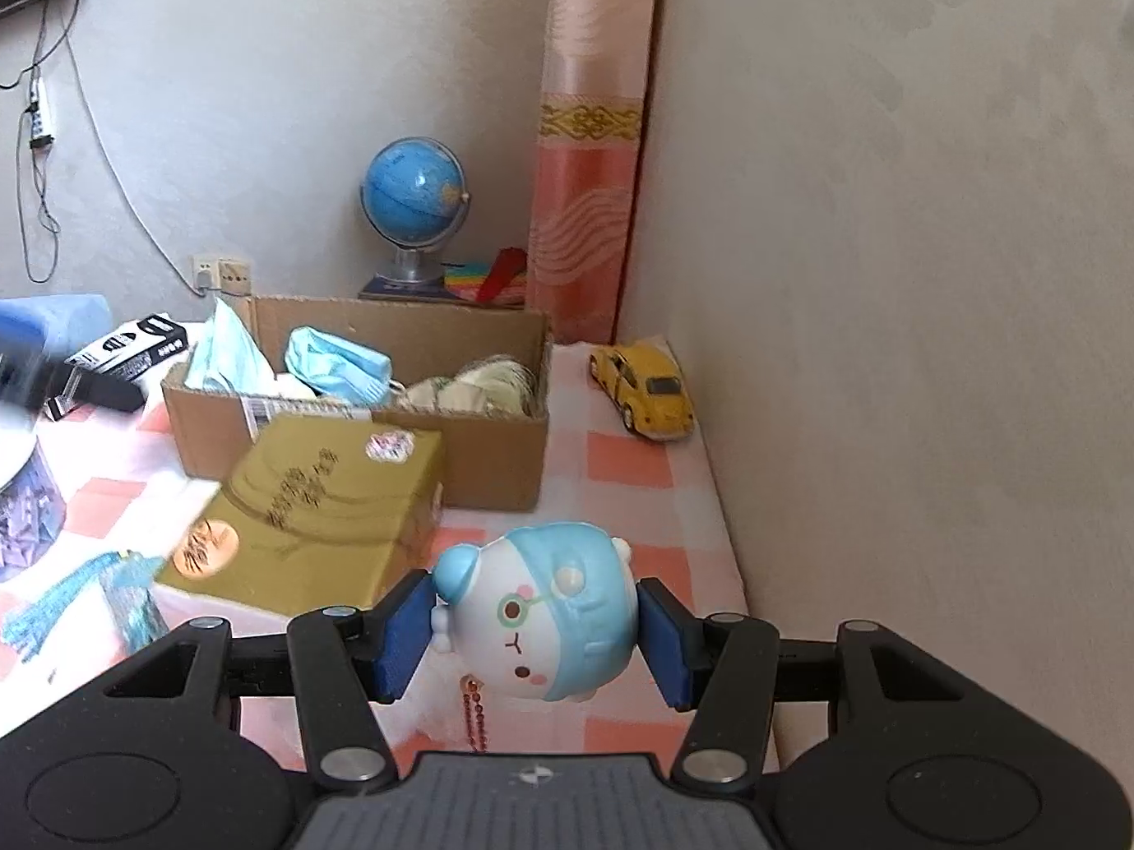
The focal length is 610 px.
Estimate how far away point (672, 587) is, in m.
0.306
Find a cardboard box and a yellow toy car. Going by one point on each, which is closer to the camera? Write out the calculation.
Cardboard box: pixel (492, 458), depth ≈ 32.4 cm
Yellow toy car: pixel (644, 392), depth ≈ 42.0 cm
Depths: 32.4 < 42.0
Closer: cardboard box
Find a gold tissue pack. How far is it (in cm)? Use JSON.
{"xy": [311, 524], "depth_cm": 23.7}
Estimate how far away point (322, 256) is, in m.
1.300
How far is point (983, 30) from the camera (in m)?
0.120
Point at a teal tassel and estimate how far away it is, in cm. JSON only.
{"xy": [137, 604], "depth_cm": 24.1}
